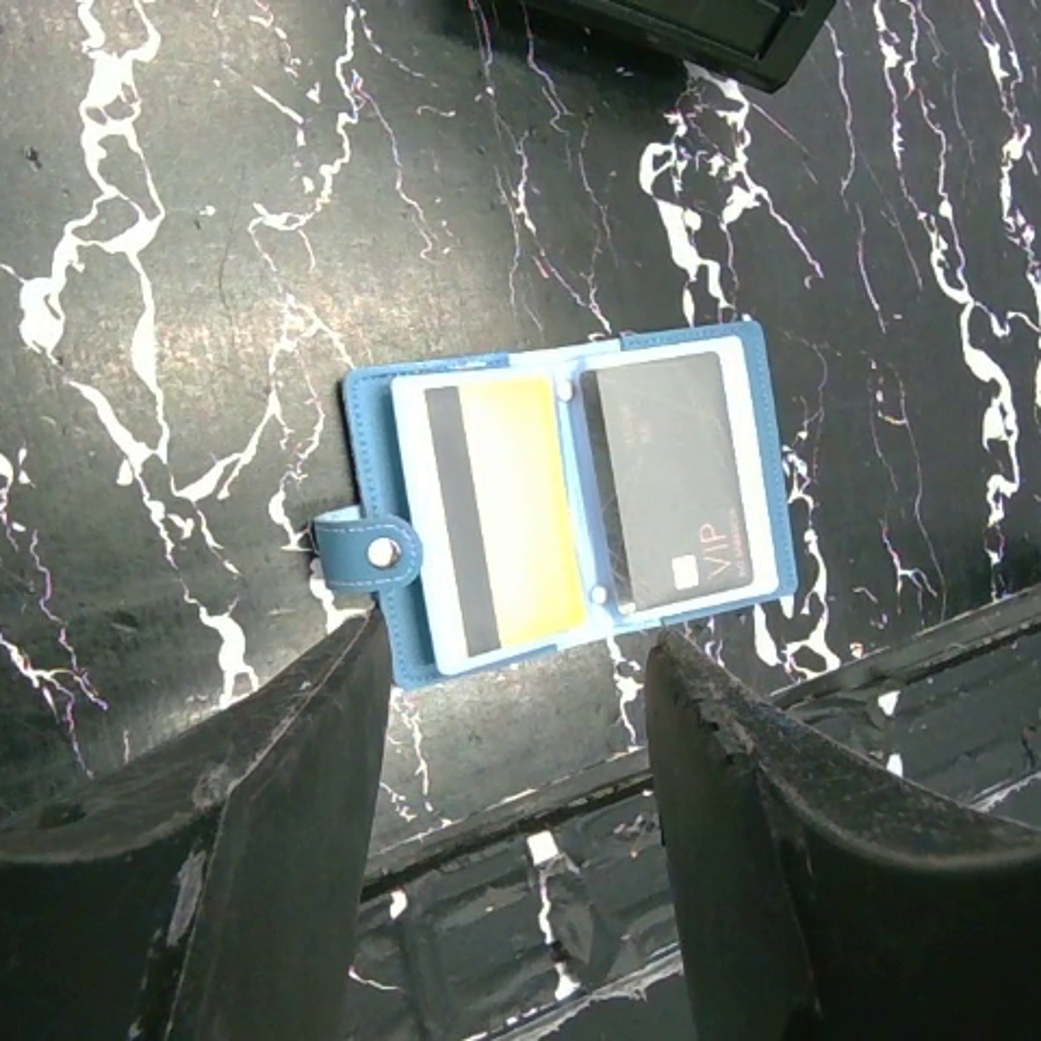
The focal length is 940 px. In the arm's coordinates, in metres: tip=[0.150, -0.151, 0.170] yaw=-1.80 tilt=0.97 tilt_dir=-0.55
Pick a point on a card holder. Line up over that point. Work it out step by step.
Card holder: pixel (367, 541)
Going straight down, the gripper lands at: (302, 595)
Gap right in the image: about 0.012 m
Gap up in the image: about 0.017 m
Image right, in the arm's axes = (cos(yaw), sin(yaw)) = (cos(-1.80), sin(-1.80)) = (-0.227, -0.974)
Image up, in the arm's axes = (-sin(yaw), cos(yaw)) = (0.974, -0.227)
Move = gap right * image right + gap up * image up = 0.012 * (-0.227, -0.974) + 0.017 * (0.974, -0.227) = (0.014, -0.016) m
Goal = tip + move = (0.150, -0.151) + (0.014, -0.016) = (0.164, -0.167) m
Distance to move = sqrt(0.014^2 + (-0.016)^2) = 0.021 m
Lined up to begin with (within 0.02 m)? 0.021 >= 0.02, so no
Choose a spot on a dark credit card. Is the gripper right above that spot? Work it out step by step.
Dark credit card: pixel (660, 432)
Going straight down, the gripper lands at: (302, 595)
Gap right in the image: about 0.119 m
Gap up in the image: about 0.056 m
Image right, in the arm's axes = (cos(yaw), sin(yaw)) = (cos(-1.80), sin(-1.80)) = (-0.227, -0.974)
Image up, in the arm's axes = (-sin(yaw), cos(yaw)) = (0.974, -0.227)
Move = gap right * image right + gap up * image up = 0.119 * (-0.227, -0.974) + 0.056 * (0.974, -0.227) = (0.028, -0.129) m
Goal = tip + move = (0.150, -0.151) + (0.028, -0.129) = (0.178, -0.280) m
Distance to move = sqrt(0.028^2 + (-0.129)^2) = 0.132 m
Lined up (within 0.02 m)? 0.132 >= 0.02, so no
